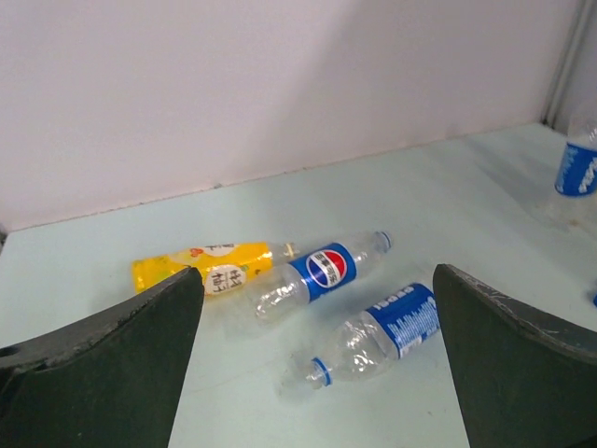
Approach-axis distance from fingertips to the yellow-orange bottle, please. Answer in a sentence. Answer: Along the gripper's pointing direction, the yellow-orange bottle lies ahead of the fingertips by 20.2 cm.
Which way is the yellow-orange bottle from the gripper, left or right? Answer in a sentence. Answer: Relative to the end effector, the yellow-orange bottle falls on the left.
